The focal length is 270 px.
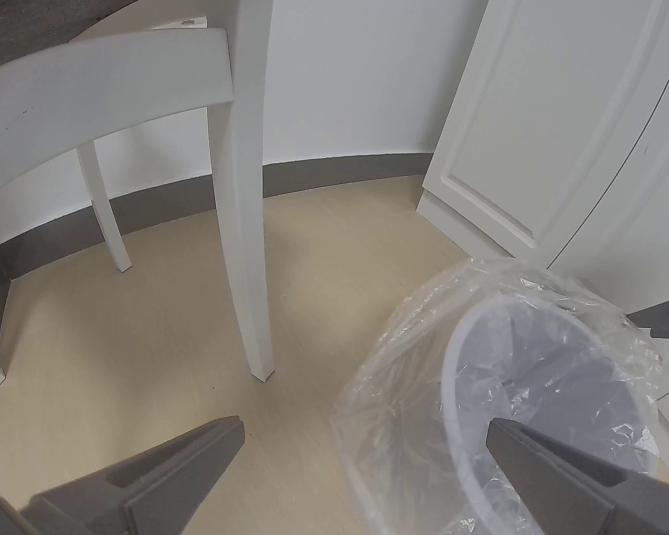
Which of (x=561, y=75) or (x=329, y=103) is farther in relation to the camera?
(x=329, y=103)

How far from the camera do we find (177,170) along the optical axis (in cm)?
54.4

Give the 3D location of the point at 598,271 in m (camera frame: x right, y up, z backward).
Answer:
(0.523, 0.003, -0.385)

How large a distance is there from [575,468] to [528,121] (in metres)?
0.625

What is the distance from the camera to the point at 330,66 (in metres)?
0.562

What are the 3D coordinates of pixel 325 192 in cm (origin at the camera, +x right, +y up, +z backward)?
(-2.9, 22.3, -79.4)

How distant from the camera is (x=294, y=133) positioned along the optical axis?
645 millimetres

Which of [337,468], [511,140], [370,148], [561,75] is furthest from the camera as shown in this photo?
[370,148]

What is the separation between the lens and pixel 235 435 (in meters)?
0.087

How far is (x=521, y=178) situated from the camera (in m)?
0.486

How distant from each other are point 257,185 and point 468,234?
0.625m

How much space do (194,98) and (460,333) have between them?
0.706 ft

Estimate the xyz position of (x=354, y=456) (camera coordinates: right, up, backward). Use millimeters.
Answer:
(22, -247, -302)

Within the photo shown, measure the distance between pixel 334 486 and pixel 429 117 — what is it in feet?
3.408

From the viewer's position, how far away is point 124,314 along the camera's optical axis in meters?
0.404

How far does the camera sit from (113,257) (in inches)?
17.46

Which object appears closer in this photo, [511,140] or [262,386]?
[262,386]

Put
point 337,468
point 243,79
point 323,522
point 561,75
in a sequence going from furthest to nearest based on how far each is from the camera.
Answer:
point 561,75 → point 337,468 → point 323,522 → point 243,79

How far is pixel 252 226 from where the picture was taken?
0.203 meters

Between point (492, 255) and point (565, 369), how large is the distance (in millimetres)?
458

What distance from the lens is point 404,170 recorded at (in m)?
0.959

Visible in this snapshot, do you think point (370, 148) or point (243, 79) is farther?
point (370, 148)

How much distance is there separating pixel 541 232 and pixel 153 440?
2.549 ft
